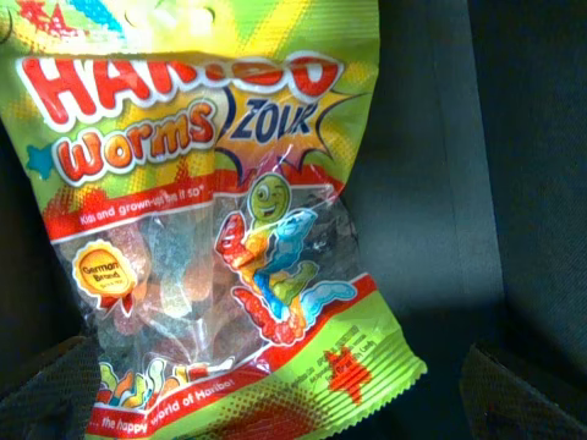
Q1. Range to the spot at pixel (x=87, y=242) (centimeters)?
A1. Approximately 14.3 cm

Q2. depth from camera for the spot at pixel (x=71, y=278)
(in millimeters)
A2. Approximately 147 mm

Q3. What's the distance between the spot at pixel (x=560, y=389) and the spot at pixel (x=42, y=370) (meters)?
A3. Approximately 0.095 m

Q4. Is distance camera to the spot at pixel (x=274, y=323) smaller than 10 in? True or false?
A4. True

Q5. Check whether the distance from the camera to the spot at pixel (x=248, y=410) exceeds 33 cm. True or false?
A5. False

